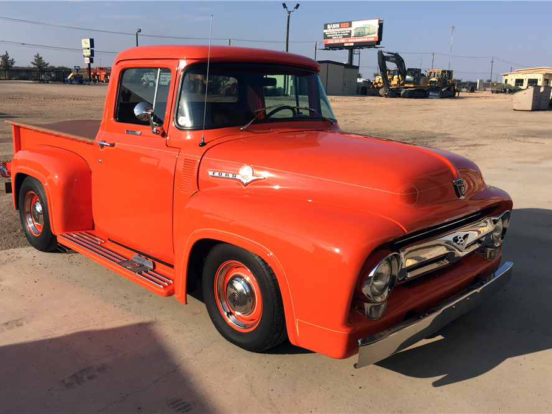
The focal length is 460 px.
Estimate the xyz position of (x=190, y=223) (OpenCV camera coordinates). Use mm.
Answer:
(-559, 105, 2996)

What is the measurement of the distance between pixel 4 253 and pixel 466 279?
14.6 feet

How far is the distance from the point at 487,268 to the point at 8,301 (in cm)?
377

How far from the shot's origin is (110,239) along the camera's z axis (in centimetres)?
419

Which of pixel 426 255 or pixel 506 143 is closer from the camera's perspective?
pixel 426 255

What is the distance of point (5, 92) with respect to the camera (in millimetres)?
29309

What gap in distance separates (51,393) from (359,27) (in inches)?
2586

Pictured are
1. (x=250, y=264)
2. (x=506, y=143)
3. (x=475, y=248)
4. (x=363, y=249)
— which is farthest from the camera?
(x=506, y=143)

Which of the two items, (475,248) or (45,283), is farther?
(45,283)

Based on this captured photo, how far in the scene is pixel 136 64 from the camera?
3.78 meters

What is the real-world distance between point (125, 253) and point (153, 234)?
1.68ft

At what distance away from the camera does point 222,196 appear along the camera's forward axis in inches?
116

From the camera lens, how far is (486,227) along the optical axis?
319 cm

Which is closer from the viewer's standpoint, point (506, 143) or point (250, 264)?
point (250, 264)

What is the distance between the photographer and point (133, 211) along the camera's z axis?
3758 mm

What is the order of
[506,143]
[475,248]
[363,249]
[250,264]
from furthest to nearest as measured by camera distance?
[506,143] → [475,248] → [250,264] → [363,249]

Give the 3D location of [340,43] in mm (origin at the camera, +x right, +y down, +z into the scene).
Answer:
(8985, -22741, 64220)

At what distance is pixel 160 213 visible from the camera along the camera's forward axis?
3.49m

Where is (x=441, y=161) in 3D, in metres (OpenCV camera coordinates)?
(1.08, -0.30, 3.01)

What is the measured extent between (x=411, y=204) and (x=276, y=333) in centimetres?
111

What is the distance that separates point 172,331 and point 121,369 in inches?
20.8

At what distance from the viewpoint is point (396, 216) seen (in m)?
2.53

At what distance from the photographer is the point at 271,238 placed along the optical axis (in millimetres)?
2535
